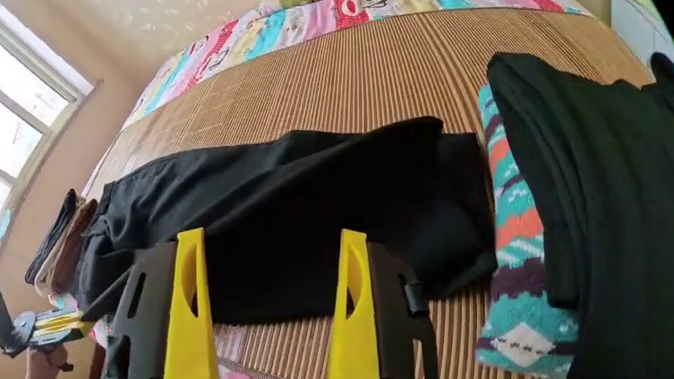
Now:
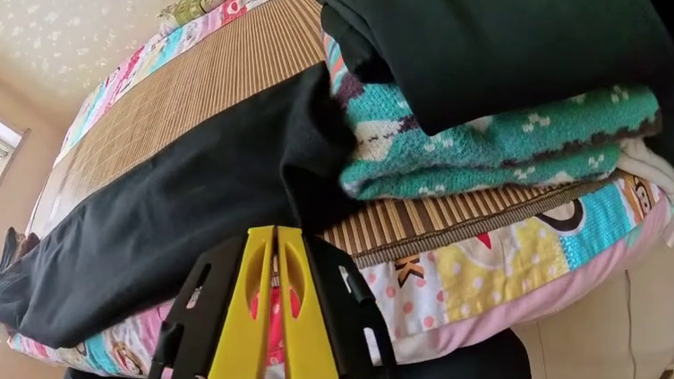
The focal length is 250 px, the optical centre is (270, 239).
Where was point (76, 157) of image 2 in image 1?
[153, 125]
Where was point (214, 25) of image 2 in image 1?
[326, 23]
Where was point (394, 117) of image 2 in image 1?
[553, 338]
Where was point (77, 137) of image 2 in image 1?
[154, 104]
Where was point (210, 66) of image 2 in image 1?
[330, 83]
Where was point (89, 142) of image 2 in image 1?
[168, 118]
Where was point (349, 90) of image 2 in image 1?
[532, 282]
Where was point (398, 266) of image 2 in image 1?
out of view
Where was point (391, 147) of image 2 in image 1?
[537, 361]
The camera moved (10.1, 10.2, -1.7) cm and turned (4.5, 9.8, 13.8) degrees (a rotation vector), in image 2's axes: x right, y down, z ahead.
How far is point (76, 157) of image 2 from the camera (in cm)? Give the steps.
Same point in image 1: (153, 125)
Lens distortion: too large to triangulate
Depth by eye ≈ 75.6 cm
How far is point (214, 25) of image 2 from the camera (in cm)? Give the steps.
Same point in image 1: (326, 23)
Lens distortion: too large to triangulate
Depth by eye ≈ 63.2 cm
